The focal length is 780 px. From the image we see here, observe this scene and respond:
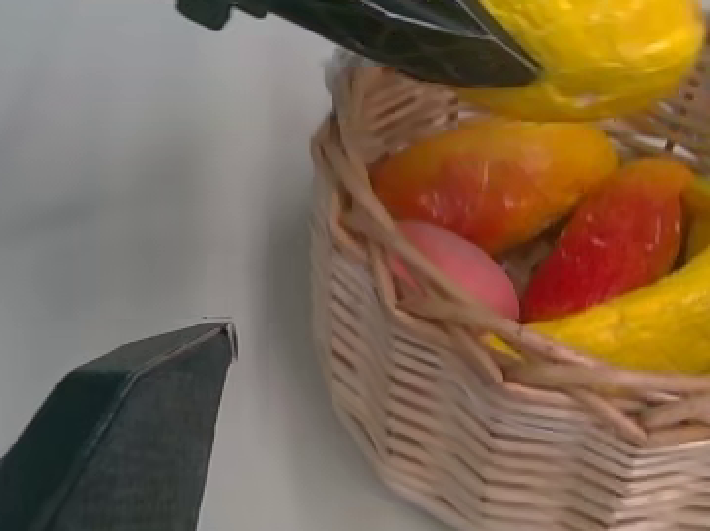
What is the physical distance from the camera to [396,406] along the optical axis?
0.228 meters

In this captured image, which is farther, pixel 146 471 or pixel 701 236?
pixel 701 236

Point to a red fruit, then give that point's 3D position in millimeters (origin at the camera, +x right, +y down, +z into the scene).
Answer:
(618, 236), at (93, -10, 266)

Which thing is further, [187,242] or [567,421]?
[187,242]

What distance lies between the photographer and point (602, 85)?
0.186 m

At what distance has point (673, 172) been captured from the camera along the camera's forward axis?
0.284 m

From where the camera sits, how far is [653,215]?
0.878ft

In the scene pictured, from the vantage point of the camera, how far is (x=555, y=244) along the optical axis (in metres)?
0.284

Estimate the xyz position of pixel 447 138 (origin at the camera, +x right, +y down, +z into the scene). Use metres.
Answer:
(0.035, -0.047, 0.289)

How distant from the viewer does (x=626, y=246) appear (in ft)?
0.861

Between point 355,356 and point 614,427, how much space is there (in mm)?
88

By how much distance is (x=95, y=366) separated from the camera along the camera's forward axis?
79mm

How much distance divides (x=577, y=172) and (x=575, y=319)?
88 mm

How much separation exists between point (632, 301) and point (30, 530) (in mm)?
194

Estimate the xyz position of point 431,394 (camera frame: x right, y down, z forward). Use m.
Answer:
(0.021, 0.035, 0.212)

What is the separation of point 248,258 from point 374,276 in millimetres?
150

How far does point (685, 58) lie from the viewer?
18.8 centimetres

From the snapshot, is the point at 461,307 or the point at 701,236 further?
the point at 701,236
